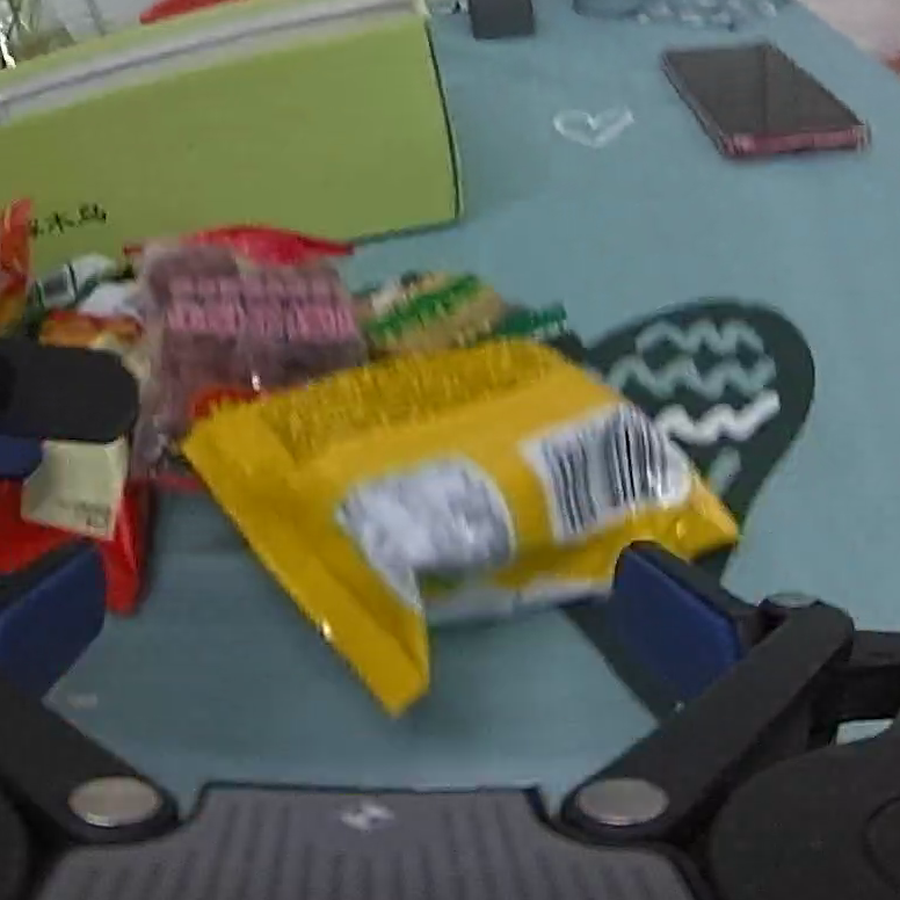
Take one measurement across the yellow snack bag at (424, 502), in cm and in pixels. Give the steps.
Physical size ≈ 8.8 cm
Edges: (277, 578), (624, 399)
Size in the image = √((624 − 277)² + (578 − 399)²) = 390 px
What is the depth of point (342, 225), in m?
0.366
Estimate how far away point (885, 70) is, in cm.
41.1
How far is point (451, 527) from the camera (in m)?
0.164
